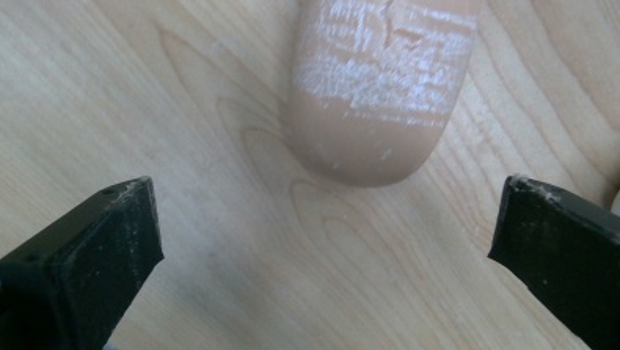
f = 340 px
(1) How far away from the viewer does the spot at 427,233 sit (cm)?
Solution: 15.2
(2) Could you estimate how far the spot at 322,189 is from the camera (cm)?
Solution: 14.5
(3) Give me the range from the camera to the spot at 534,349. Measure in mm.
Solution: 172
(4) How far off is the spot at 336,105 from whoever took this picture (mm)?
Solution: 107
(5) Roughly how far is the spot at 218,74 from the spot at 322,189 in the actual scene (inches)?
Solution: 2.4
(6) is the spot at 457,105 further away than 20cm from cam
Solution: No
